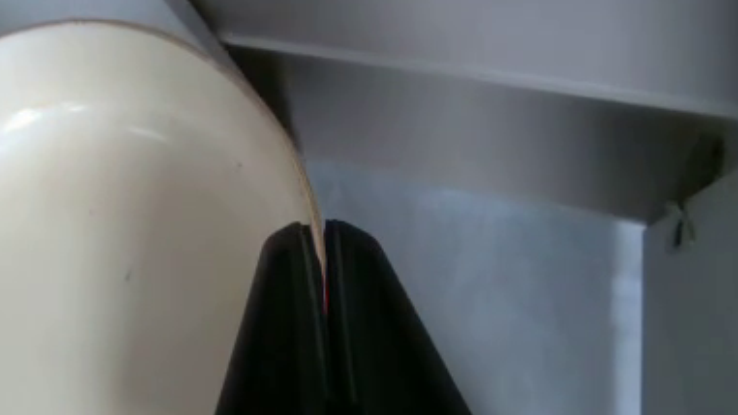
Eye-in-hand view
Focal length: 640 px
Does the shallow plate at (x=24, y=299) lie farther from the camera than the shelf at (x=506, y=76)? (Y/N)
N
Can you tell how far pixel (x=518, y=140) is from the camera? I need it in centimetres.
Around 71.0cm
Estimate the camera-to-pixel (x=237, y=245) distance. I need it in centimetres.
Around 14.8cm
